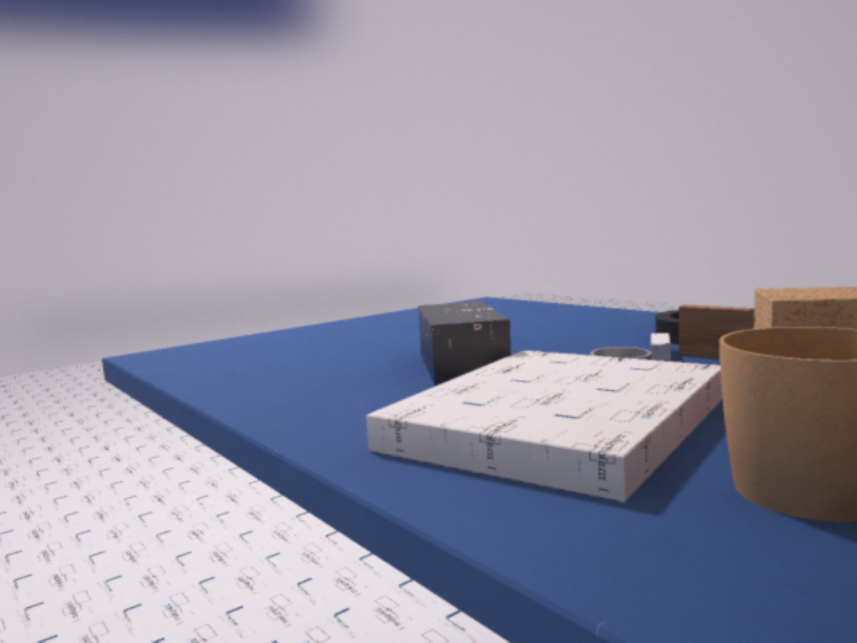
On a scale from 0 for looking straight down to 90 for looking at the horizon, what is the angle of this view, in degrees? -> 81
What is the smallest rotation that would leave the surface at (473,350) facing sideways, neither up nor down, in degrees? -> 0
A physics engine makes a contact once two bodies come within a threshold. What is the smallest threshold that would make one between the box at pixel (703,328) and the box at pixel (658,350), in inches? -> 0.3
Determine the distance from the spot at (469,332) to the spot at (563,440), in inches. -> 9.4
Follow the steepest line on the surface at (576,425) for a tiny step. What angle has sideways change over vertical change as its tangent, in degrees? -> 90
